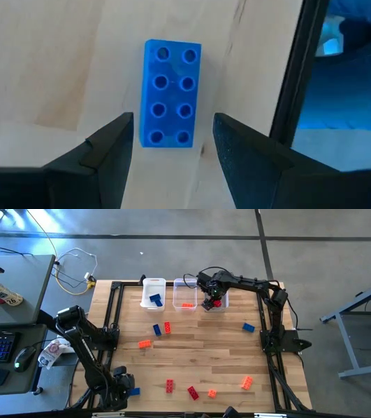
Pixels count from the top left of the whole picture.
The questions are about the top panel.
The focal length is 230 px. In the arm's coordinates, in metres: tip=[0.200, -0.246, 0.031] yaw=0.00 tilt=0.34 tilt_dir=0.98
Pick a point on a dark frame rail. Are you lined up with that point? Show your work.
Dark frame rail: at (298, 62)
Where the gripper would land: (166, 115)
Error right in the image ~ 0.110 m
Error up in the image ~ 0.031 m
Image right, in the arm's axes = (cos(yaw), sin(yaw)) = (cos(0.00), sin(0.00)) = (1.000, 0.000)
Image up, in the arm's axes = (-sin(yaw), cos(yaw)) = (0.000, 1.000)
Move = error right * image right + error up * image up = 0.110 * (1.000, 0.000) + 0.031 * (0.000, 1.000) = (0.110, 0.031) m
Goal = tip + move = (0.200, -0.246) + (0.110, 0.031) = (0.310, -0.215) m
Length of the move = sqrt(0.110**2 + 0.031**2) = 0.114 m
Lined up (within 0.02 m)? 0.114 >= 0.02, so no
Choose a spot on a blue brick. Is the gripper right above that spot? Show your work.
Blue brick: at (171, 93)
Where the gripper would land: (166, 115)
Error right in the image ~ 0.004 m
Error up in the image ~ 0.012 m
Image right, in the arm's axes = (cos(yaw), sin(yaw)) = (cos(0.00), sin(0.00)) = (1.000, 0.000)
Image up, in the arm's axes = (-sin(yaw), cos(yaw)) = (0.000, 1.000)
Move = error right * image right + error up * image up = 0.004 * (1.000, 0.000) + 0.012 * (0.000, 1.000) = (0.004, 0.012) m
Goal = tip + move = (0.200, -0.246) + (0.004, 0.012) = (0.204, -0.234) m
Length of the move = sqrt(0.004**2 + 0.012**2) = 0.013 m
Lined up (within 0.02 m)? 0.013 < 0.02, so yes
